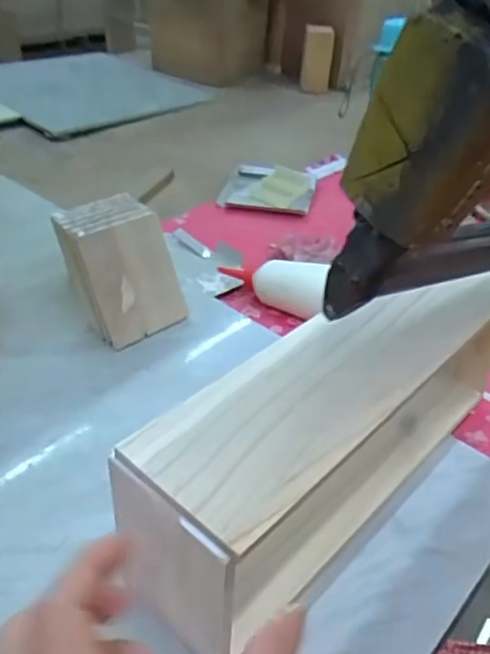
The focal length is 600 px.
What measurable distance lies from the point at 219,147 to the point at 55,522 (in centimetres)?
82.2

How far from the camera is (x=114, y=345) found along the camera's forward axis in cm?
56.9

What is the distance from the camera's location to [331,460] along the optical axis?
309mm

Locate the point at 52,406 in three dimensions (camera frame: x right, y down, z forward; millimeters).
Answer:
(-163, 67, 504)

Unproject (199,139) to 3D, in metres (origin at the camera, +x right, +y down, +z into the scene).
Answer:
(-0.084, -0.346, 1.104)

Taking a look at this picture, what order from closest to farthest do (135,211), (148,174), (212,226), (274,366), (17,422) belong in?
1. (274,366)
2. (17,422)
3. (135,211)
4. (212,226)
5. (148,174)

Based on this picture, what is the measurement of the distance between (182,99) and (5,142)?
1.293 ft

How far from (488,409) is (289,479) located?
31.9 centimetres

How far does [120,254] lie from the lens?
565 millimetres

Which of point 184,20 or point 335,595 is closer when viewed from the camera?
point 335,595

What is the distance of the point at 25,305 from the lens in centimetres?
61.7

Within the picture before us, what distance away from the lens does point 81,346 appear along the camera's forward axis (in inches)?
22.44

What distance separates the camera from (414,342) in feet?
1.332

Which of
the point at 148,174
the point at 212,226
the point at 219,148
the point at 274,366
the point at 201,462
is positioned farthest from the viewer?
the point at 219,148

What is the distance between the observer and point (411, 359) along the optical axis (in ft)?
1.291

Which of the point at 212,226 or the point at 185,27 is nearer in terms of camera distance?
the point at 212,226

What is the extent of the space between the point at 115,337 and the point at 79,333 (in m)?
0.043

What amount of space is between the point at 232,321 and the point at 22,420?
228mm

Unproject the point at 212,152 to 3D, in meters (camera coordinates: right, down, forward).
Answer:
(-0.058, -0.310, 1.062)

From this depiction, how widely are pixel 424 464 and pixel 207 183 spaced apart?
2.089 ft

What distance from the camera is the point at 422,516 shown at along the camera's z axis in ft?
1.424

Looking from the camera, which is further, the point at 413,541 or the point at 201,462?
the point at 413,541

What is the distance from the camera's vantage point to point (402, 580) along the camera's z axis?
39.4 centimetres
